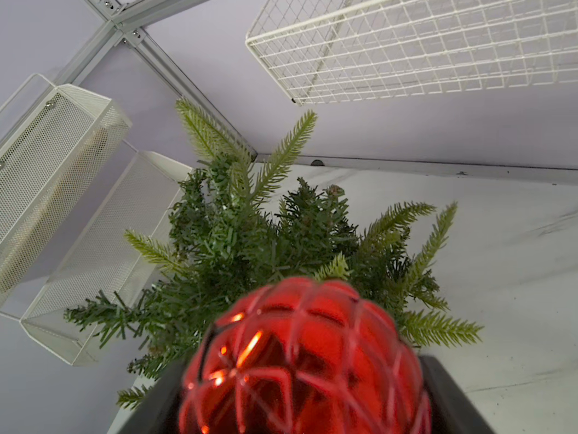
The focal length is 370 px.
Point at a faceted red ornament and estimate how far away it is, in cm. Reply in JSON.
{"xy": [304, 412], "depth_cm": 6.4}
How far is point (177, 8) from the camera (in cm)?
57.0
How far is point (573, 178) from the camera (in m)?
0.488
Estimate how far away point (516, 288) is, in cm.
44.7
